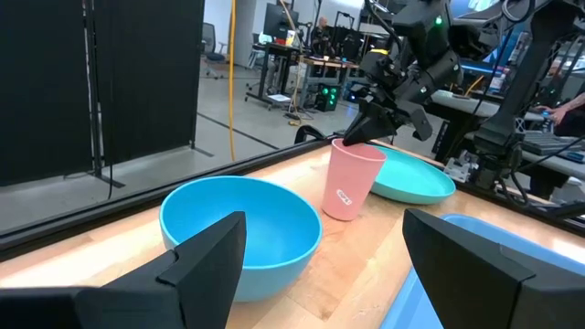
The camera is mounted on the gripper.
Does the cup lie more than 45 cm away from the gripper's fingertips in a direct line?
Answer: No
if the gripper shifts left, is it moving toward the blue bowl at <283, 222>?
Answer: Yes
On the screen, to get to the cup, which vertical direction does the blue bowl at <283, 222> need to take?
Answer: Up
